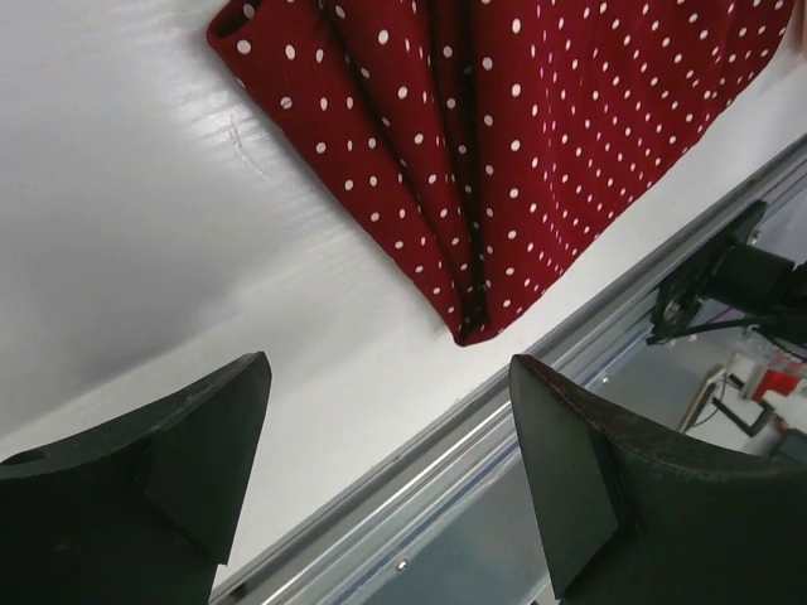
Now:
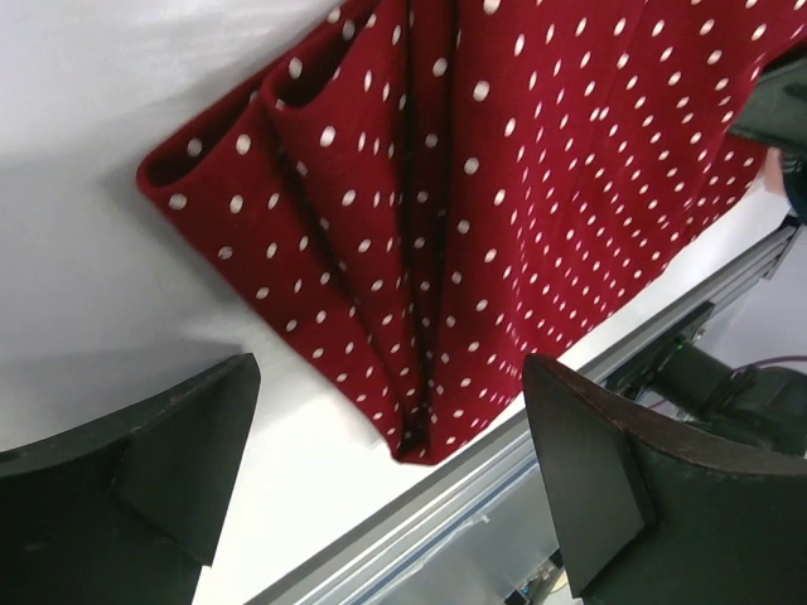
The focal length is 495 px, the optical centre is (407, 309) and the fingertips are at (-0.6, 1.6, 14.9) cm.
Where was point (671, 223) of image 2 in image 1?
[701, 81]
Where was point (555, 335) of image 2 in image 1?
[595, 204]
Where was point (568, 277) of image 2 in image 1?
[599, 142]
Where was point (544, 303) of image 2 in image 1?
[578, 167]
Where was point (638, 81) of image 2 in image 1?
out of view
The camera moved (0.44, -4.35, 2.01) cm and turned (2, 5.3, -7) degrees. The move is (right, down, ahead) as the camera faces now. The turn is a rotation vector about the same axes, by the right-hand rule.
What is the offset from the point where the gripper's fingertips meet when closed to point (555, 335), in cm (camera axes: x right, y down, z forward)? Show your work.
Same point in image 1: (595, 204)
Lens distortion: small
Corrected for the turn = (595, 204) rotated by (-2, -5.3, 7) degrees = (553, 245)
Shift in y = 245 - 335 = -90 px
Pixels from centre = 245 - 309 = -64 px
Depth = (focal length * move down - pixels from centre * move ahead) / shift = (495 * (-4.35) - (-64) * 2.01) / (-90) = (-2153.25 - (-128.64)) / (-90) = -2024.61 / (-90) = 22.5 cm
Right of the camera = (x - centre x) * depth / focal length = (555 - 407) * 22.5 / 495 = 6.7 cm
Down from the camera = (y - centre y) * depth / focal length = (335 - 309) * 22.5 / 495 = 1.2 cm
From the fingertips = (right, down, depth) - fingertips = (6.7, 1.2, 22.5) - (-0.6, 1.6, 14.9) = (7.3, -0.4, 7.6) cm
Between the fingers? no
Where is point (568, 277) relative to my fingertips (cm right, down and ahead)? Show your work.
Same point in image 1: (599, 142)
Lens distortion: small
Corrected for the turn = (599, 142) rotated by (-2, -5.3, 7) degrees = (563, 187)
Shift in y = 187 - 277 = -90 px
Pixels from centre = 187 - 309 = -122 px
Depth = (focal length * move down - pixels from centre * move ahead) / shift = (495 * (-4.35) - (-122) * 2.01) / (-90) = (-2153.25 - (-245.22)) / (-90) = -1908.03 / (-90) = 21.2 cm
Right of the camera = (x - centre x) * depth / focal length = (568 - 407) * 21.2 / 495 = 6.9 cm
Down from the camera = (y - centre y) * depth / focal length = (277 - 309) * 21.2 / 495 = -1.4 cm
From the fingertips = (right, down, depth) - fingertips = (6.9, -1.4, 21.2) - (-0.6, 1.6, 14.9) = (7.5, -3.0, 6.3) cm
Between the fingers? no
